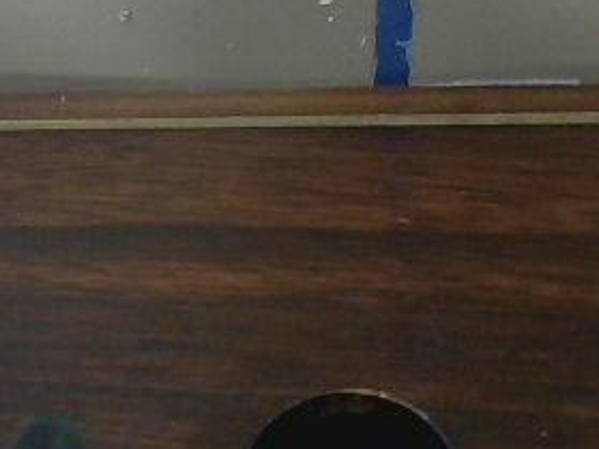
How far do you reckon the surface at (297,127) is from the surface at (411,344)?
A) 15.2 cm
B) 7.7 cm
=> B
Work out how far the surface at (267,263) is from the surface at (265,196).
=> 2.3 cm.
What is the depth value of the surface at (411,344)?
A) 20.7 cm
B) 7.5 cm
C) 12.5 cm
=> A
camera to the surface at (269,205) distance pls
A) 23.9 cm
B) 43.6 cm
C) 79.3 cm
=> A
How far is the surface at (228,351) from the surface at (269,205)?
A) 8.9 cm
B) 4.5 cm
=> B
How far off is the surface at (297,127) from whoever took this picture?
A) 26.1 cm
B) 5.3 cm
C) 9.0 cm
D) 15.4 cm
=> A
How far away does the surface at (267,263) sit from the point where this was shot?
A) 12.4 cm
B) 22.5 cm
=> B
